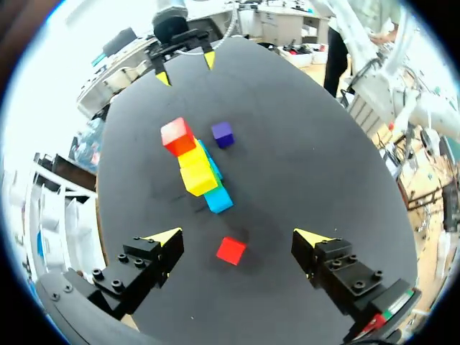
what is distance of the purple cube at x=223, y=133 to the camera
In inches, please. 9.9 in.
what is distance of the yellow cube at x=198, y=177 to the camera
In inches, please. 6.4 in.
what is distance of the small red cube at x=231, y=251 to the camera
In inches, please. 7.3 in.
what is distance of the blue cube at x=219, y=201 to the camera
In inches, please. 8.3 in.
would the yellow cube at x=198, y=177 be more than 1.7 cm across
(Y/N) Y.
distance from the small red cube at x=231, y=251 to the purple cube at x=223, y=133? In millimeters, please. 186 mm.
